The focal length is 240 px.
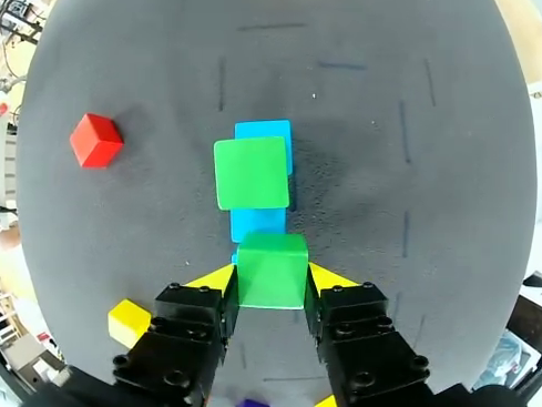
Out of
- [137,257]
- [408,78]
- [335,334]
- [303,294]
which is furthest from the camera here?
[137,257]

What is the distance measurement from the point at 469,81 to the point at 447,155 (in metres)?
0.081

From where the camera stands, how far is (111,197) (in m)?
0.165

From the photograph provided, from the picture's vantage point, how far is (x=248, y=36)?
14.1 cm

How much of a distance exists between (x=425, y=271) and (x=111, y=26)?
0.374m

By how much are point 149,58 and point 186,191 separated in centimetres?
11.9

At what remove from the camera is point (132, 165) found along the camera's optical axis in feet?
0.524

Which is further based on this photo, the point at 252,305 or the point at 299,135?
the point at 299,135

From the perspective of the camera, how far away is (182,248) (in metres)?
0.165

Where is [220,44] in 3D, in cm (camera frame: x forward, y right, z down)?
(14.4, -4.0, -11.8)

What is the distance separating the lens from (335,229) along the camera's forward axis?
156 millimetres

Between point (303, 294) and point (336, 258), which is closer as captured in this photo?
point (303, 294)

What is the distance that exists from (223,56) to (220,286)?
152 mm

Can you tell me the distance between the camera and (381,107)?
0.142m

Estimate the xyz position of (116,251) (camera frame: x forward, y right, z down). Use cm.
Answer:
(17.1, -13.5, 4.5)

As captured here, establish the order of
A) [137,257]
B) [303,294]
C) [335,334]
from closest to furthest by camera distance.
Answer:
[335,334] → [303,294] → [137,257]

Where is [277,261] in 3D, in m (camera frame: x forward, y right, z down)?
(0.097, 0.003, 0.024)

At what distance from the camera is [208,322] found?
0.228ft

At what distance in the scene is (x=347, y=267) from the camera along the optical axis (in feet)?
0.521

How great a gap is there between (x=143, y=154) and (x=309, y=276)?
5.74 inches

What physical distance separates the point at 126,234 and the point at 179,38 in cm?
16.7

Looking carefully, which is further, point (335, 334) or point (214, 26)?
point (214, 26)

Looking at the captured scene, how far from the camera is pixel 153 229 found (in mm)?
165
